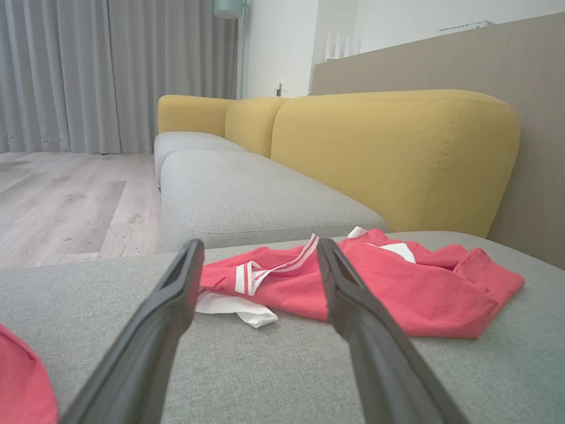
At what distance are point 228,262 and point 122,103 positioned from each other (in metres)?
3.483

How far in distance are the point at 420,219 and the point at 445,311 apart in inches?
21.52

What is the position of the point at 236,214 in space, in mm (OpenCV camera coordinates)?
(-105, 5, 657)

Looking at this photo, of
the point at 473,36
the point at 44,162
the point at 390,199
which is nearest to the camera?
the point at 390,199

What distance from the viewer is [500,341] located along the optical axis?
0.293 meters

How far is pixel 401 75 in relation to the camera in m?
1.234

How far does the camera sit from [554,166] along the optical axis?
770 mm

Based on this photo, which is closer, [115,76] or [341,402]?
[341,402]

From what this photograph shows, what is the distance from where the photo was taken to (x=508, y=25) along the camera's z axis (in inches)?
33.91

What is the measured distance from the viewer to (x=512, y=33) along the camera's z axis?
85.0 centimetres

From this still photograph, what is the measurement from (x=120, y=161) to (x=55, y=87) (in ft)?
3.474

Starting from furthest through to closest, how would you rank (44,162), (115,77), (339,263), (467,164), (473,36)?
(115,77) → (44,162) → (473,36) → (467,164) → (339,263)

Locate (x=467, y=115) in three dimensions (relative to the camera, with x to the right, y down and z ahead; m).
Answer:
(0.440, -0.231, 0.722)

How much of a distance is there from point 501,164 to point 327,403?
0.840 metres

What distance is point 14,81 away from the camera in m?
2.634

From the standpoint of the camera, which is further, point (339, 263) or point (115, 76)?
point (115, 76)

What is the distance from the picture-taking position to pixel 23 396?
16.6cm

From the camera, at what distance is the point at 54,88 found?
2.766 metres

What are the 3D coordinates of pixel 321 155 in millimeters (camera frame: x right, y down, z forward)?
(155, -225, 1185)

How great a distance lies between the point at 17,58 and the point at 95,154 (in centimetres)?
112.2

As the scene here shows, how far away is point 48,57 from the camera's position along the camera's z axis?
8.779 feet

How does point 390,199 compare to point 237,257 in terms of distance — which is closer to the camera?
point 237,257

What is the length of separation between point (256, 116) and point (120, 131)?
212.0 centimetres
